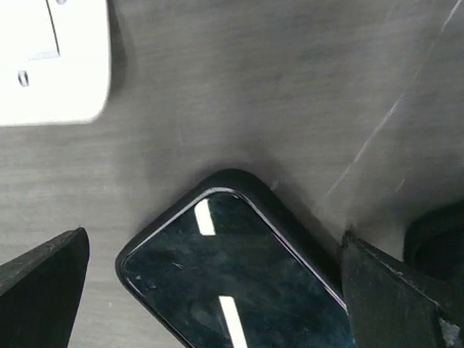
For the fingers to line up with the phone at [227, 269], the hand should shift 0.6 centimetres to the right.
